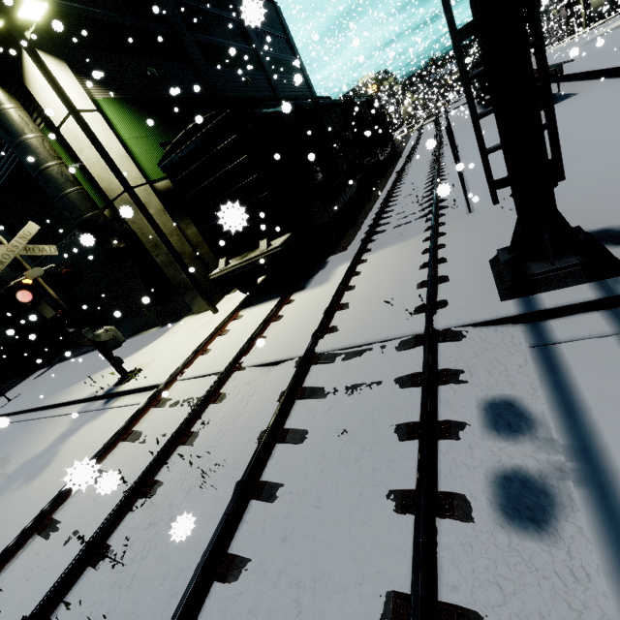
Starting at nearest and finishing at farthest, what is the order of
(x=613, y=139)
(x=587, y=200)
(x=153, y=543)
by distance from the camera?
1. (x=153, y=543)
2. (x=587, y=200)
3. (x=613, y=139)

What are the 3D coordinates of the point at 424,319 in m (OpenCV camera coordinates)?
(1.78, 0.14, 4.82)

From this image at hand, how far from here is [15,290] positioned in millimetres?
7660

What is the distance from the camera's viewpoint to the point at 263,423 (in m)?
4.69

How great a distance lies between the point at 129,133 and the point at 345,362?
11.9 m

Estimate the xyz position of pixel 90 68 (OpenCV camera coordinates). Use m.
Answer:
(-7.44, -8.20, 10.52)

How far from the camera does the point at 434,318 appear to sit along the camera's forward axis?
15.5ft

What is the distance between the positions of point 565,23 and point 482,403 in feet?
320

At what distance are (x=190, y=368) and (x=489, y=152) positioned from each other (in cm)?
753

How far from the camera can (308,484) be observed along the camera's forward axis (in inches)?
136

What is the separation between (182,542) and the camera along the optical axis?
3617 mm

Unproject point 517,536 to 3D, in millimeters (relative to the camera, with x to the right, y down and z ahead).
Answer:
(1521, 1656, 2270)

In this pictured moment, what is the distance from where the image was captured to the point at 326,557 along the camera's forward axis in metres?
2.72

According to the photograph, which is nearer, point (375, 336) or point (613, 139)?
point (375, 336)

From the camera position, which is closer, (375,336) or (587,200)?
(375,336)

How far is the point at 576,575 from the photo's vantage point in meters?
2.02

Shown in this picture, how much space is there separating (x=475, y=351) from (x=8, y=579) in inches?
292

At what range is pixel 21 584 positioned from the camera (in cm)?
437

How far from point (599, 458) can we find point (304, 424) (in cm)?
301

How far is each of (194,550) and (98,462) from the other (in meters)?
3.91

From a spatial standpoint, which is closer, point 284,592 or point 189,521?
point 189,521

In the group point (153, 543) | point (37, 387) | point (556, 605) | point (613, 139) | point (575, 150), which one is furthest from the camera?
point (37, 387)

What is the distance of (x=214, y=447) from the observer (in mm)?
4949
